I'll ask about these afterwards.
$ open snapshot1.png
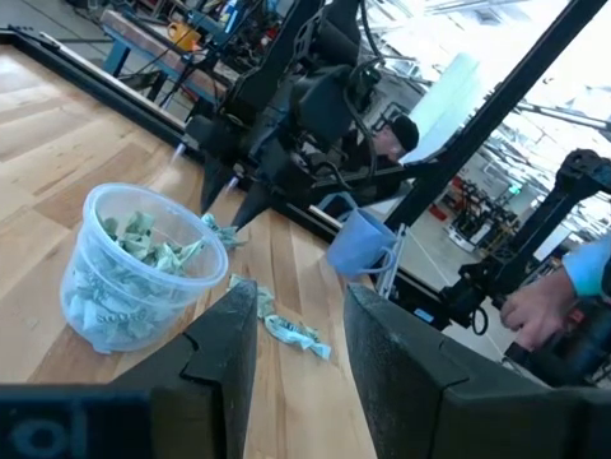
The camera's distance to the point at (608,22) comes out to 394 centimeters.
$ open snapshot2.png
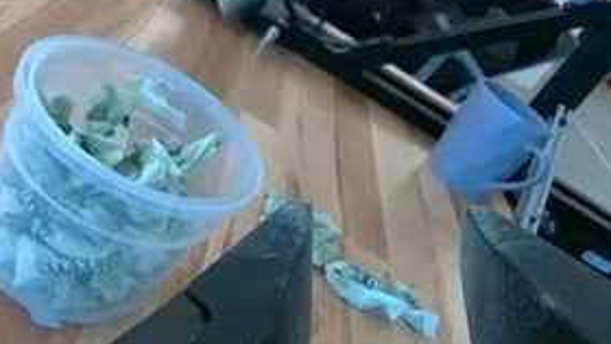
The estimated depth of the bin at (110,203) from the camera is 25 centimeters.
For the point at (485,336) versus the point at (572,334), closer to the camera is the point at (572,334).
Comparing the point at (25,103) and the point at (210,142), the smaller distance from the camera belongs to the point at (25,103).
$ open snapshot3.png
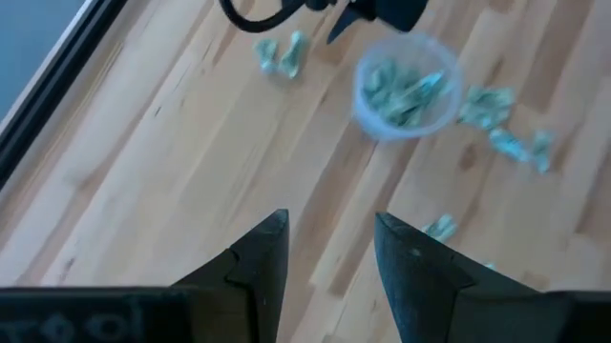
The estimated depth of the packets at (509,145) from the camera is 38 centimeters.
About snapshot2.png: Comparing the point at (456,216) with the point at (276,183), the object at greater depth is the point at (456,216).
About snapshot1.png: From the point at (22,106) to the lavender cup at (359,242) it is 52 centimeters.
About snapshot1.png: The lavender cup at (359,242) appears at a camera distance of 70 centimeters.
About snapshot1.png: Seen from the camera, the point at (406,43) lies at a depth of 444 centimeters.
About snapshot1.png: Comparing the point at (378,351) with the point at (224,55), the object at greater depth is the point at (224,55).
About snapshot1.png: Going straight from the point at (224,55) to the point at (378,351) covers 178 centimeters.
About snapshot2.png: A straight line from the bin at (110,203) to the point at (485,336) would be 18 centimeters long.
